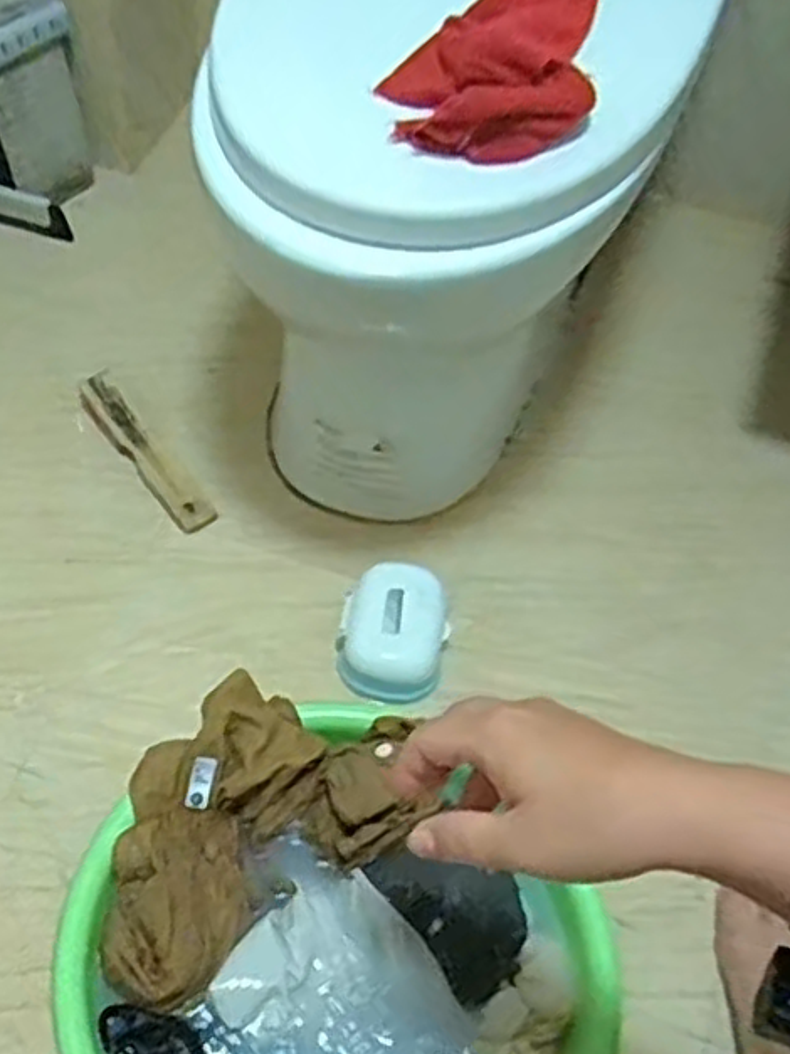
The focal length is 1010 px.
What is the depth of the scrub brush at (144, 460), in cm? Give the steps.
Edge pixels: (85, 379), (204, 527)
Actual span parallel to the image plane ≈ 19.6 cm
Span in the image = sqrt((204 - 85)^2 + (527 - 379)^2) = 190 px
Depth = focal length * actual span / span in the image = 1010 * 19.6 / 190 = 104.2 cm
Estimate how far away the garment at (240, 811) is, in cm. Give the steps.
Edge pixels: (101, 960), (412, 725)
Actual span parallel to the image plane ≈ 27.9 cm
Span in the image = sqrt((412 - 101)^2 + (960 - 725)^2) = 390 px
Depth = focal length * actual span / span in the image = 1010 * 27.9 / 390 = 72.3 cm
